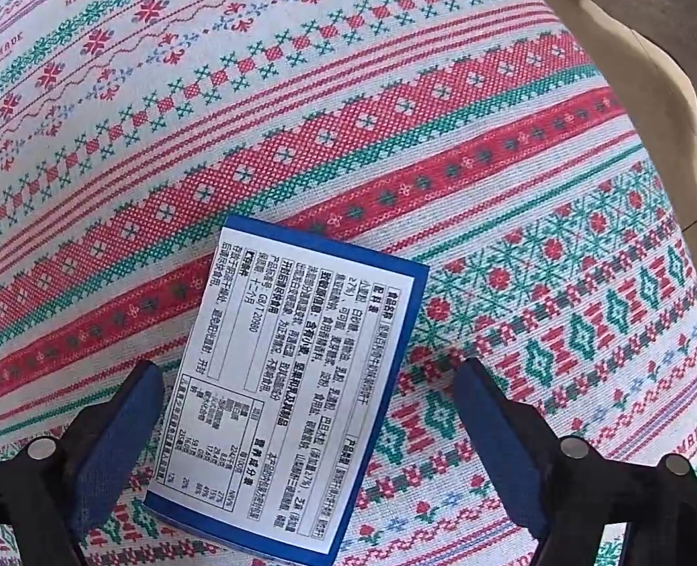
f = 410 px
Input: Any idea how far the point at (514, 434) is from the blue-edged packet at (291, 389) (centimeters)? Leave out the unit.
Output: 5.5
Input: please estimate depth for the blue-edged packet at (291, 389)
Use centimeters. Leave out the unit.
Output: 10.0
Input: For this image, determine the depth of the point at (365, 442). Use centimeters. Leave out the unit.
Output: 9.8
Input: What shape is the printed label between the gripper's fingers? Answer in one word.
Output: Rectangular
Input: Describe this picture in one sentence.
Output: A blue-edged packet with a white label of Chinese text lies on a red, green and white patterned cloth, between the two fingers of a gripper.
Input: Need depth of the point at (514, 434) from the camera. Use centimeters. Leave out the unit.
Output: 7.8
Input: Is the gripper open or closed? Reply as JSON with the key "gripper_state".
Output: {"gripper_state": "open"}
